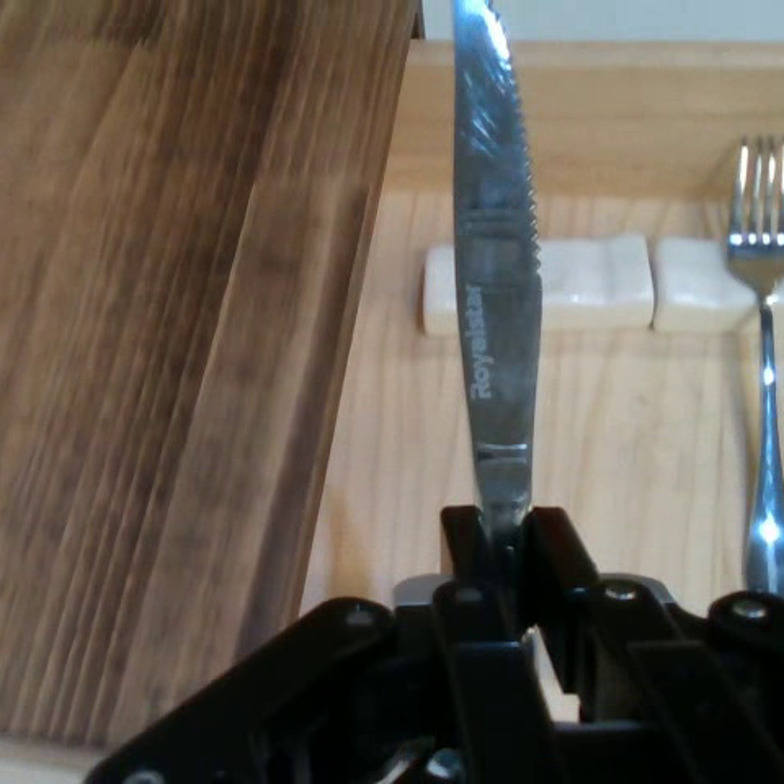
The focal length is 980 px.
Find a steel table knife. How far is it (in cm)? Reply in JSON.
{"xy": [495, 276], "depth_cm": 16.8}
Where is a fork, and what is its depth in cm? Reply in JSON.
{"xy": [766, 329], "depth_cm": 45.1}
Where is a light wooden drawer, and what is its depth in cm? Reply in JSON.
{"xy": [623, 98], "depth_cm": 45.7}
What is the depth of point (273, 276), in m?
0.385
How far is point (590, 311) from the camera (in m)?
0.462
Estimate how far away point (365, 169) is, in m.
0.406
